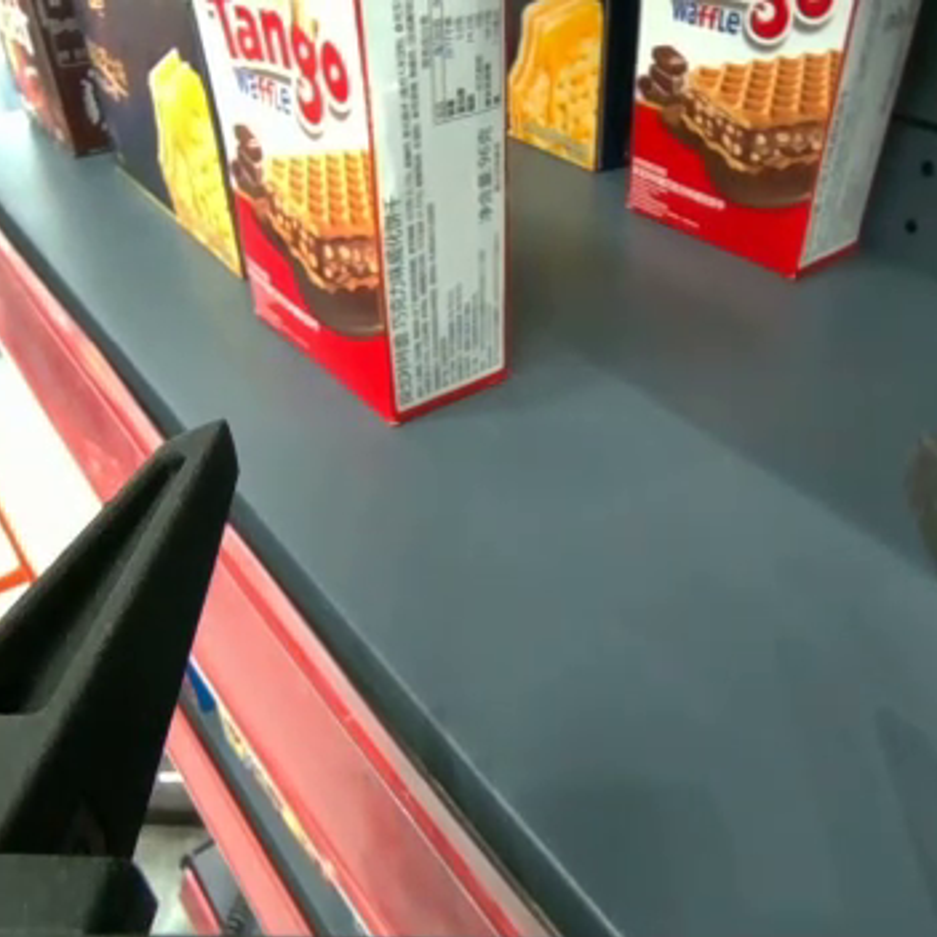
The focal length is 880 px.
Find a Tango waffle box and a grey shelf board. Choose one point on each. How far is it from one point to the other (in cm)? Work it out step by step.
Tango waffle box: at (770, 76), depth ≈ 32.3 cm
Grey shelf board: at (604, 569), depth ≈ 23.0 cm
Gap in the image plane ≈ 18.7 cm
Depth gap = 32.3 − 23.0 = 9.3 cm
Total distance = √(gap in the image plane² + depth gap²) = √(18.7² + 9.3²) = 20.9 cm
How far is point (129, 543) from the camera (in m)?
0.10
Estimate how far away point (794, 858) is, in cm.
17.2
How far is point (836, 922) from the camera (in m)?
0.16
